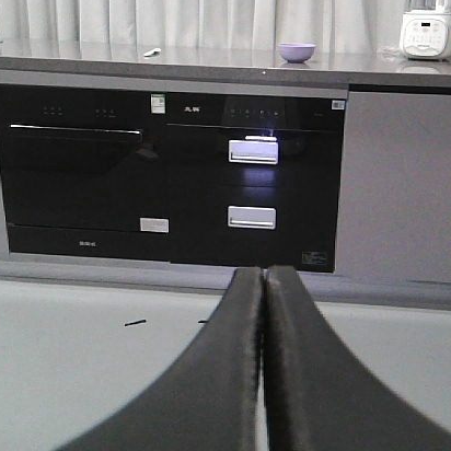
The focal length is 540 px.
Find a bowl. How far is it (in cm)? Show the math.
Position in the image: (295, 51)
Opposite edges: (279, 53), (313, 53)
Size in pixels = 313 - 279 = 34 px
True size ≈ 11.3 cm
Depth = focal length × true size / size in pixels = 540 × 11.3 / 34 = 179.5 cm
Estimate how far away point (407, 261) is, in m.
1.851
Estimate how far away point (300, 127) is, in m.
1.739
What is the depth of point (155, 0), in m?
2.278
